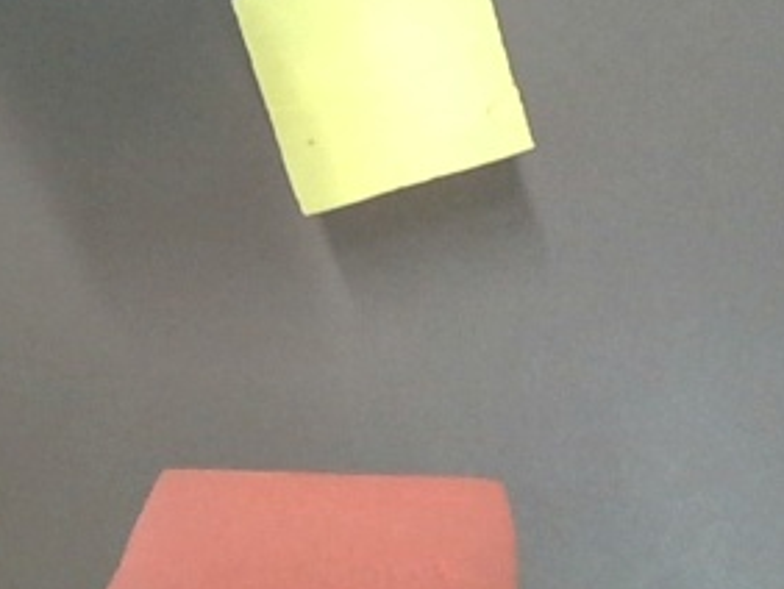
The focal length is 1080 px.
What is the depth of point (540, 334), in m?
0.348
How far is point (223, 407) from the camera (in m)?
0.354
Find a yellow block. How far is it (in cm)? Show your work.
Location: (379, 48)
Edge pixels: (269, 109), (499, 36)
Apparent span = √((499 − 269)² + (109 − 36)²) = 241 px
Actual span ≈ 6.2 cm
Distance from the camera = focal length × actual span ÷ apparent span = 1080 × 6.2 ÷ 241 = 27.8 cm
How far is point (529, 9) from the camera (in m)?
0.329
